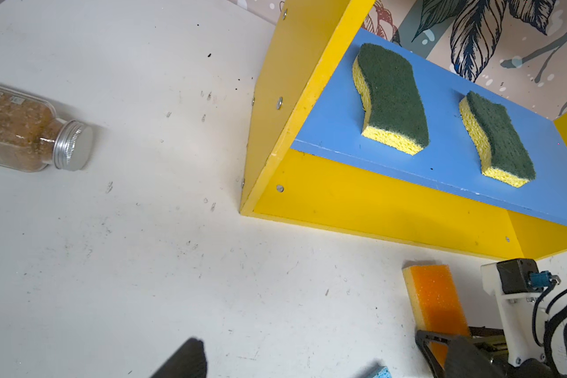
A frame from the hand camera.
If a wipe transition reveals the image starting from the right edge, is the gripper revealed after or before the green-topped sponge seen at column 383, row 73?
after
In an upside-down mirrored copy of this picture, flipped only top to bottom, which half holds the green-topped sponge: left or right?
right
